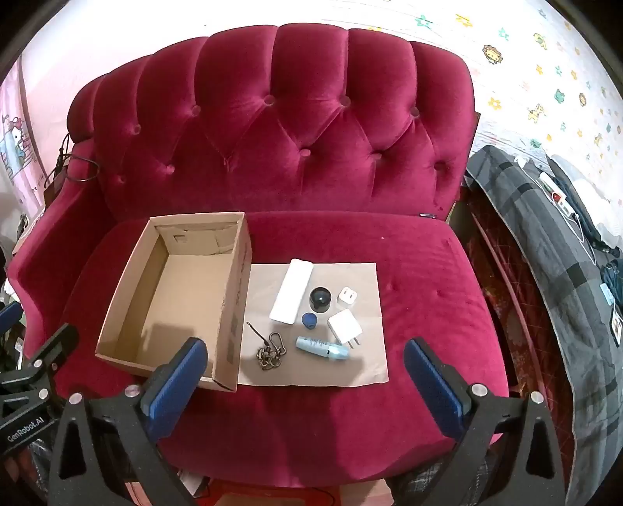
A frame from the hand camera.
* **lens-to-point at [477, 187] distance:** 67 centimeters
* **the point at [305, 429] or the point at [166, 407] in front:** the point at [166, 407]
* **the point at [421, 403] depth from viewpoint:** 33 centimeters
* **the point at [335, 464] depth:** 27 centimeters
* **the point at [472, 276] camera distance:** 49 centimeters
* **the point at [379, 151] distance to camera:** 52 centimeters
* **real distance the point at [305, 429] to the point at [472, 276]:** 51 centimeters
